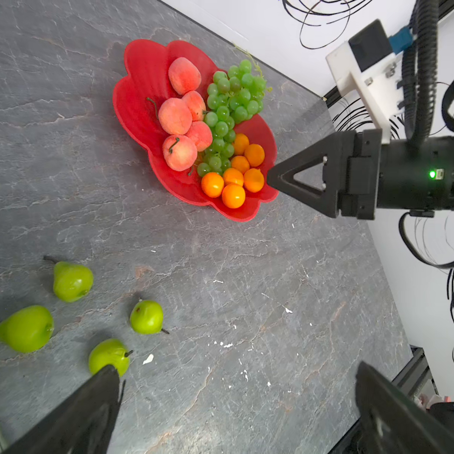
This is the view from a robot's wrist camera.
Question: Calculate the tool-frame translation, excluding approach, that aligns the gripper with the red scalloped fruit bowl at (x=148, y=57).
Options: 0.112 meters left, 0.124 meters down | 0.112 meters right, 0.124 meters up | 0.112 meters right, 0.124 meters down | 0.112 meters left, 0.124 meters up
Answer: 0.112 meters left, 0.124 meters up

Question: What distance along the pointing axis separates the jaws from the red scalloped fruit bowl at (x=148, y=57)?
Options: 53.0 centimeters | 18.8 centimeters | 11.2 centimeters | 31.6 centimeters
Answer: 31.6 centimeters

